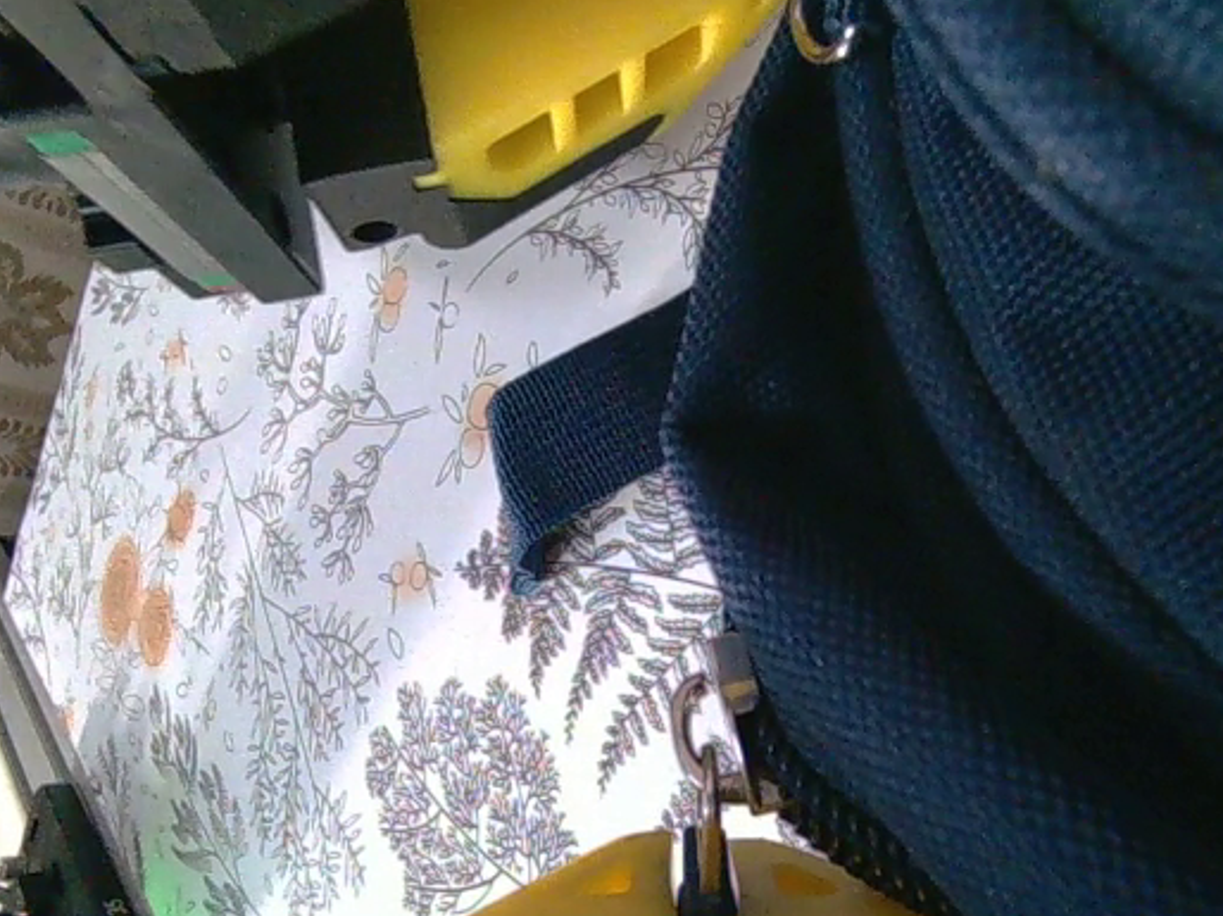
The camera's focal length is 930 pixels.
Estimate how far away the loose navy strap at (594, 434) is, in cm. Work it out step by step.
Physical span ≈ 2.5 cm
Edges: (533, 370), (637, 478)
Span in the image = sqrt((637 - 533)^2 + (478 - 370)^2) = 150 px
Distance = focal length * physical span / span in the image = 930 * 2.5 / 150 = 15.5 cm
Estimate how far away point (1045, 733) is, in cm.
7.5
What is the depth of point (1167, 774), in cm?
7.4
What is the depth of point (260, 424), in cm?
28.6
